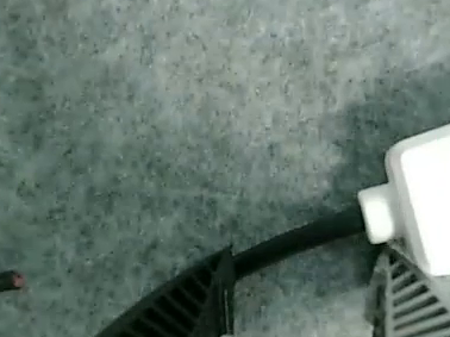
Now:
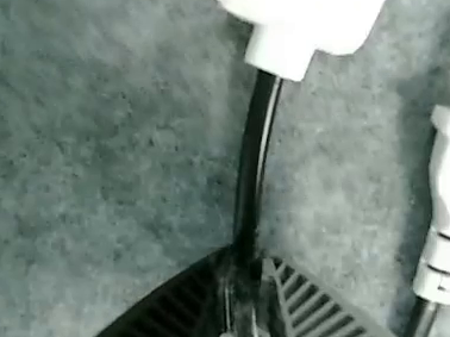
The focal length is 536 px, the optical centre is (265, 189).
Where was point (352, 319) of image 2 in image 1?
on the gripper
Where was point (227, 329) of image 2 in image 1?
on the gripper
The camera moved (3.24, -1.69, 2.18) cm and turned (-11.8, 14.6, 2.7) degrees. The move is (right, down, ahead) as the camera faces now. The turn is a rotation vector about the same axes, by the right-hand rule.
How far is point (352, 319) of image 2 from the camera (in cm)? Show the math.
Same point in image 1: it moves with the camera, so can't triangulate
Estimated depth ~ 10.1 cm
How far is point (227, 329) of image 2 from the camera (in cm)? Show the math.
Same point in image 1: it moves with the camera, so can't triangulate
Estimated depth ~ 12.4 cm
